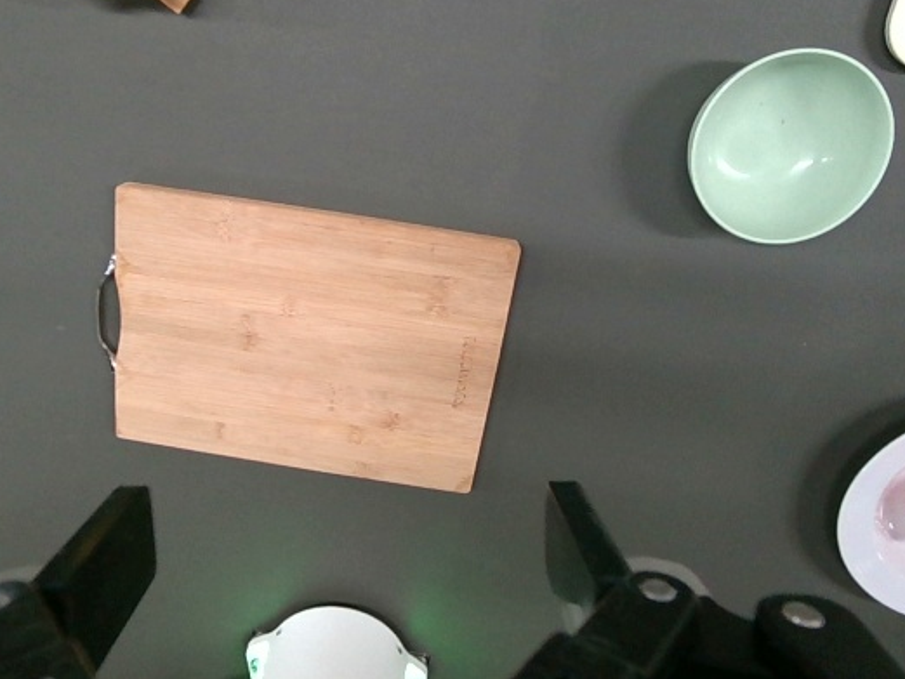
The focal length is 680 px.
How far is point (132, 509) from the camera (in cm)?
13.9
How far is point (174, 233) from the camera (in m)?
0.550
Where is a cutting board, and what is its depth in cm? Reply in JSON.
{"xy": [294, 336], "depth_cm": 57.2}
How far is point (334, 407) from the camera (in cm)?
59.1
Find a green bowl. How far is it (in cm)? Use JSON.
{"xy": [792, 139], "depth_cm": 50.0}
